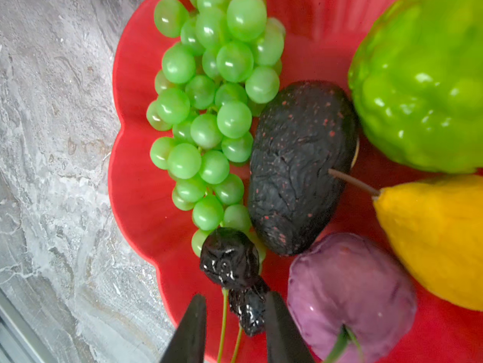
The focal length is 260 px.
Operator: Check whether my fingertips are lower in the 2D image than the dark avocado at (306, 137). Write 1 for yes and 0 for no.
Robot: 1
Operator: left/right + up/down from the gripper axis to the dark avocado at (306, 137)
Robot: 3.5 centimetres right; 4.3 centimetres up
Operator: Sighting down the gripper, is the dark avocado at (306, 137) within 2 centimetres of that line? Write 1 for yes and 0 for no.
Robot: 0
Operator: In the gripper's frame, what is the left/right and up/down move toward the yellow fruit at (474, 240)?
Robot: 8.8 centimetres right; 2.1 centimetres up
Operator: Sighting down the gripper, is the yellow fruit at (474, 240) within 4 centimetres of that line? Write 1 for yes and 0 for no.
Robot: 0
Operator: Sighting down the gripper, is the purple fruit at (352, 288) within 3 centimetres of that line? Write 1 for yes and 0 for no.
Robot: 0
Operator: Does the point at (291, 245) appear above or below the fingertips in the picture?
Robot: above
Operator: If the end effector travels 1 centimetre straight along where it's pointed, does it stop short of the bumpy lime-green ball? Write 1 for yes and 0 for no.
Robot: 1
